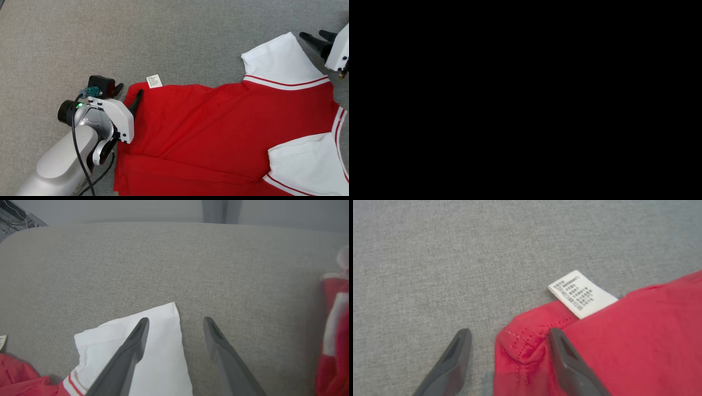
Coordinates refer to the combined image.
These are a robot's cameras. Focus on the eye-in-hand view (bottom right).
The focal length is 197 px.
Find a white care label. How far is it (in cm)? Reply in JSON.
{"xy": [583, 293], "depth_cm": 11.3}
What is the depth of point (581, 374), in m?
0.072
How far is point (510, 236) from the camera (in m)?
0.136
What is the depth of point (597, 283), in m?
0.123
